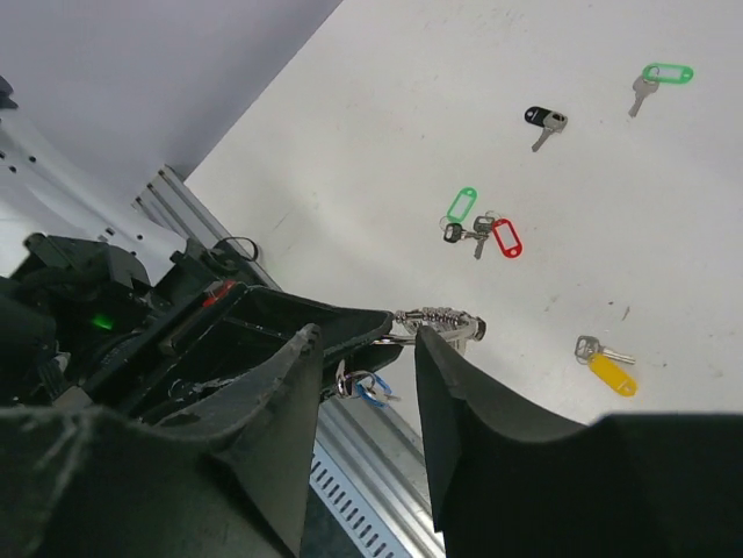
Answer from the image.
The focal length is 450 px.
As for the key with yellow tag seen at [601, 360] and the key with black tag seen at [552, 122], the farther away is the key with black tag.
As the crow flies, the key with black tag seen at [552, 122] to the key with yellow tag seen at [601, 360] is 27.7 cm.
